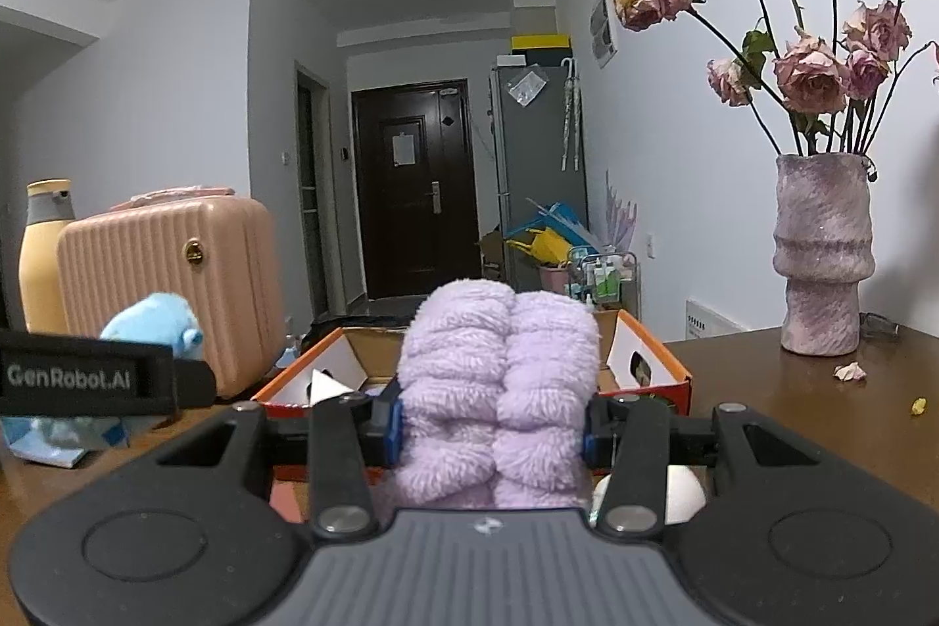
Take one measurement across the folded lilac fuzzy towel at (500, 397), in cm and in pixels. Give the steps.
True size ≈ 4.3 cm
Endpoints: (402, 390), (587, 404)
Size in pixels = √((587 - 402)² + (404 - 390)²) = 186 px
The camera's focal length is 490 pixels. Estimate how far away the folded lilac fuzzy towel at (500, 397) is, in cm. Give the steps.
Distance from the camera = focal length × true size / size in pixels = 490 × 4.3 / 186 = 11.3 cm
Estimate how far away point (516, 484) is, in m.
0.097
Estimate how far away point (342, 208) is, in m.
4.292
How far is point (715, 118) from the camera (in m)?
1.197
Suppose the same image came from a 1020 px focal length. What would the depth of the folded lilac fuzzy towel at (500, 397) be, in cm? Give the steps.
Distance from the camera = focal length × true size / size in pixels = 1020 × 4.3 / 186 = 23.6 cm
